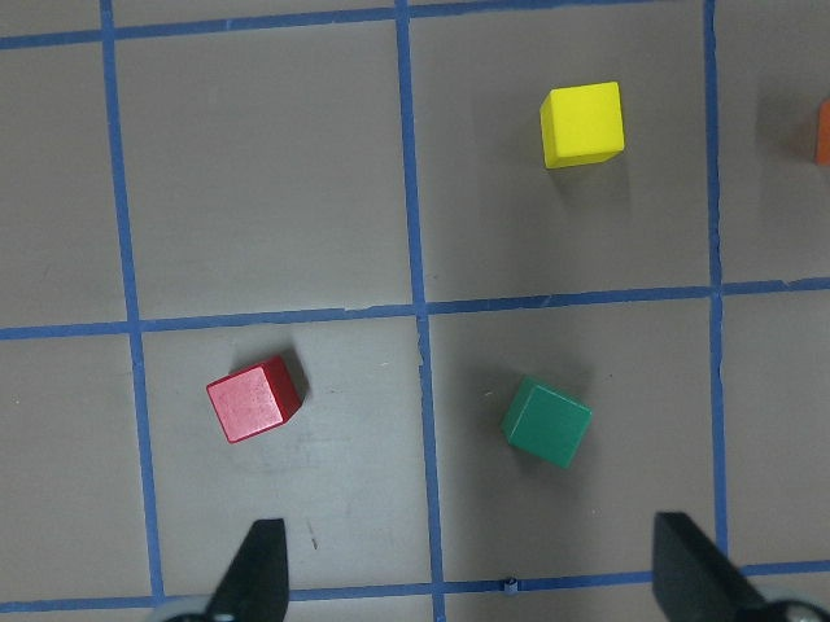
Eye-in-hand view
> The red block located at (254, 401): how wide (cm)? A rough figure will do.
approx. 6 centimeters
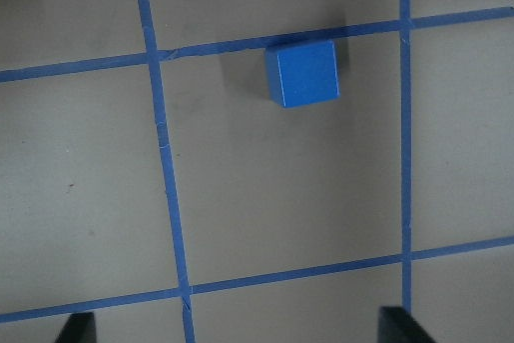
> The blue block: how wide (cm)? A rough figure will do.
approx. 6 centimeters
